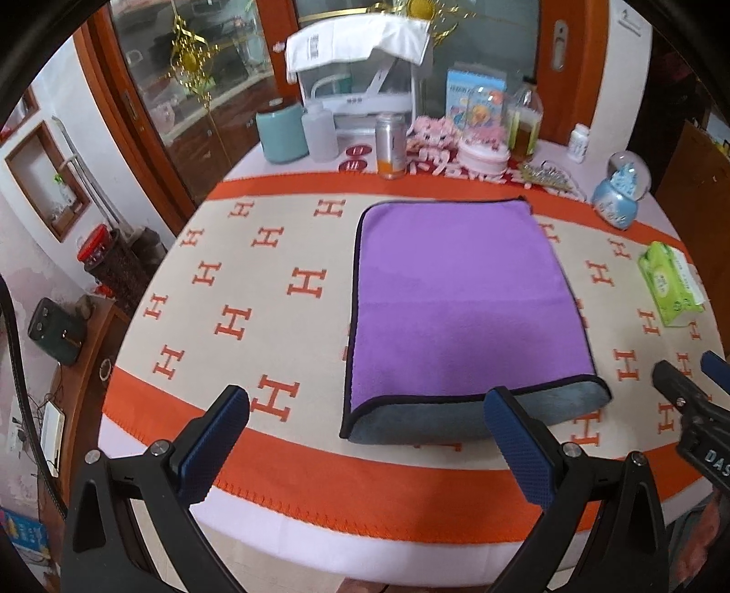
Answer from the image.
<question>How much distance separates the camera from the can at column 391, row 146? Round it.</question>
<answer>about 0.41 m</answer>
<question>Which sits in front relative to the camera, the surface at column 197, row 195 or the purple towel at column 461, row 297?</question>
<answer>the purple towel at column 461, row 297</answer>
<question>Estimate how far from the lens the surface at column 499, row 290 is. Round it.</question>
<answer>about 0.31 m</answer>
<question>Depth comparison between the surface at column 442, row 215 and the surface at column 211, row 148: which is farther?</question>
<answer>the surface at column 211, row 148</answer>
